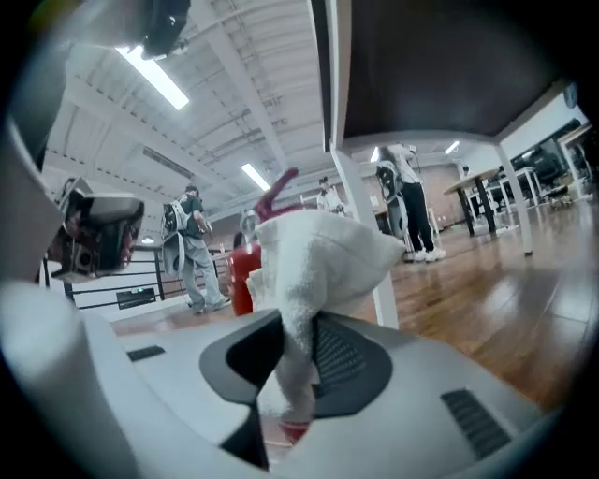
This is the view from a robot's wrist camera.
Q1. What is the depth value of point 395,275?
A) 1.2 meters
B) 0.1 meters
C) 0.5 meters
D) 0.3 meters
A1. A) 1.2 meters

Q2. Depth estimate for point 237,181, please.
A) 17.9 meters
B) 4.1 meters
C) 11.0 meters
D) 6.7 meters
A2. B) 4.1 meters

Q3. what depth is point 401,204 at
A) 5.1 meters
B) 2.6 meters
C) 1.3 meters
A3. C) 1.3 meters

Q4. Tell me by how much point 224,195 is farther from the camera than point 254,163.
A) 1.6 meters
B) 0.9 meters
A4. B) 0.9 meters

